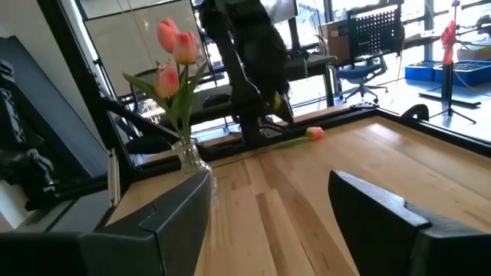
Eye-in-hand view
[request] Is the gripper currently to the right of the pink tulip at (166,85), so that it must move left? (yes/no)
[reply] yes
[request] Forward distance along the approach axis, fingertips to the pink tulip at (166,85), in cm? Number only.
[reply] 27.8
